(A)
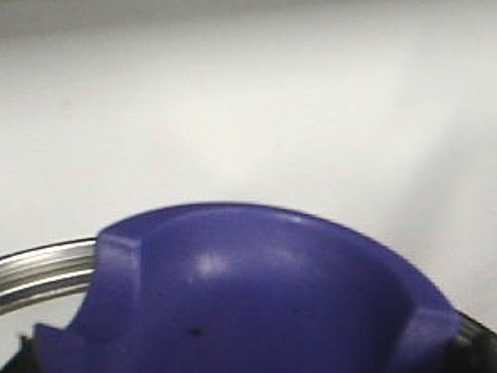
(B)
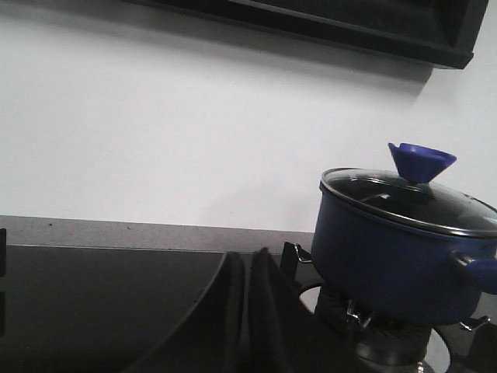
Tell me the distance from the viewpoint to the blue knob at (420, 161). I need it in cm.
32.7 cm

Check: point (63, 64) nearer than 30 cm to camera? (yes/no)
no

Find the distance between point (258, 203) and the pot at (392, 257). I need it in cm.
33.9 cm

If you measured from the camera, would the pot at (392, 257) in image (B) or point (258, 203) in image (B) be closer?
the pot at (392, 257) in image (B)

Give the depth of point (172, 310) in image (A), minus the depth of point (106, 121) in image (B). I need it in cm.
-40.0 cm

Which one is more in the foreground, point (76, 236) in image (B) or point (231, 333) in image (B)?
point (231, 333) in image (B)

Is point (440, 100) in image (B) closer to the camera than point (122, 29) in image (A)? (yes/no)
no

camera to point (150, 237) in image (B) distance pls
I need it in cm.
52.4 cm

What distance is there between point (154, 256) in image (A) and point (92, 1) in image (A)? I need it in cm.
22.9 cm

